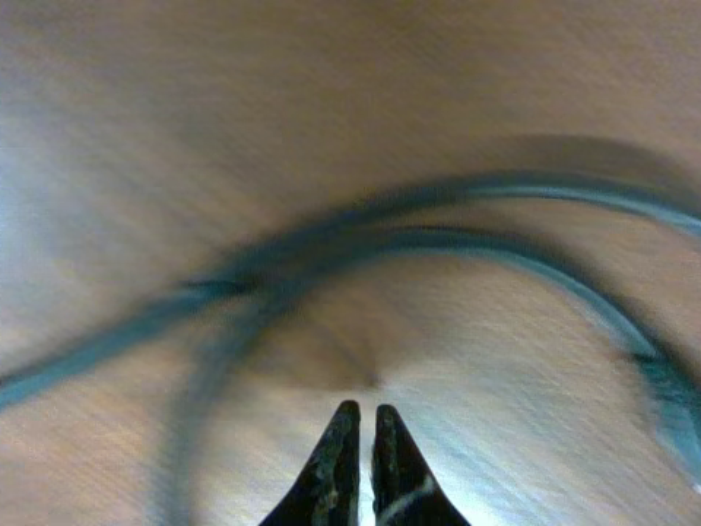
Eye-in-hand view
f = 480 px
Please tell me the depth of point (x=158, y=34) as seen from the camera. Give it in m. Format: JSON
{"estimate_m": 0.099}
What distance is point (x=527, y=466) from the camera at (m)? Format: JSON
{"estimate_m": 0.112}
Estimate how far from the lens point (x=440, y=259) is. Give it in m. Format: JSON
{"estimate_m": 0.106}
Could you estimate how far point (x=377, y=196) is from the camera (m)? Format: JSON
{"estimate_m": 0.104}
